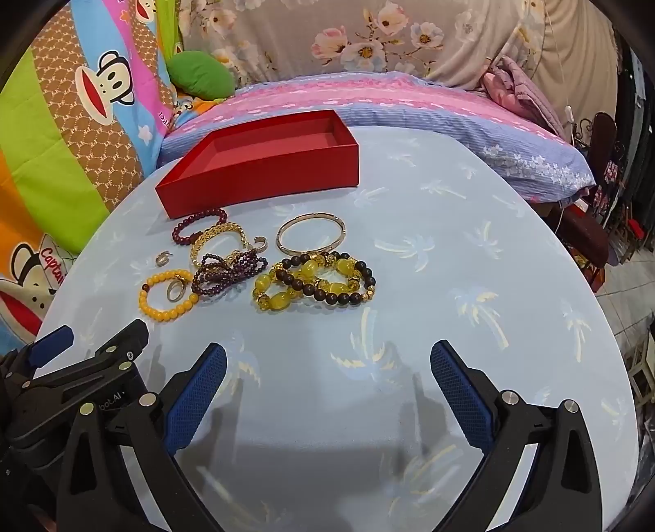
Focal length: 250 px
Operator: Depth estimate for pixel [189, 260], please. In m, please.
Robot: About 0.218m
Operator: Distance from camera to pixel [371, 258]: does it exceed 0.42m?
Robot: No
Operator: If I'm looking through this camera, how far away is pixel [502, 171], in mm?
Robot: About 468mm
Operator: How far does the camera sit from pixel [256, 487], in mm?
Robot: About 95mm
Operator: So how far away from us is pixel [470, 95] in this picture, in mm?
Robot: About 807mm
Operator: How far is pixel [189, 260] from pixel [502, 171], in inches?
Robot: About 25.6in
